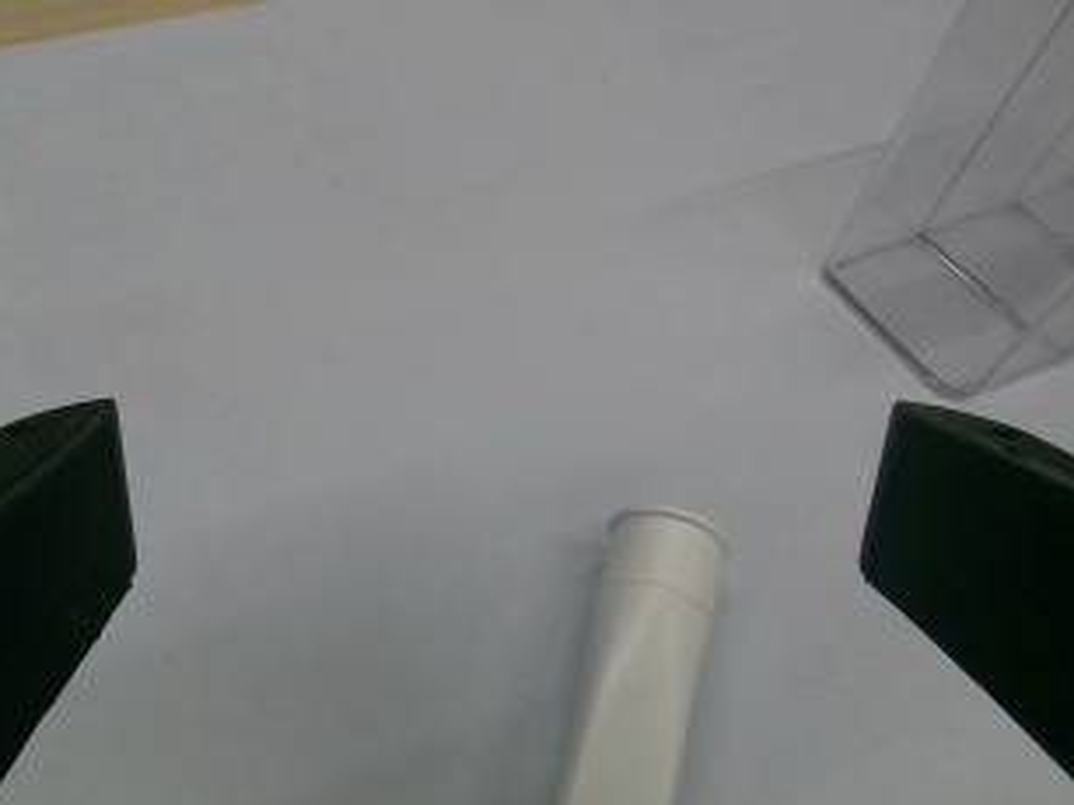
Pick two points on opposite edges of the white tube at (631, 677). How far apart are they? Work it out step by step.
Actual size ≈ 2.0 cm
Edges: (587, 669), (693, 689)
Apparent size = sqrt((693 - 587)^2 + (689 - 669)^2) = 108 px
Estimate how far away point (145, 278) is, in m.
0.238
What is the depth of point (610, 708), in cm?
14.3
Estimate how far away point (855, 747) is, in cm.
16.1
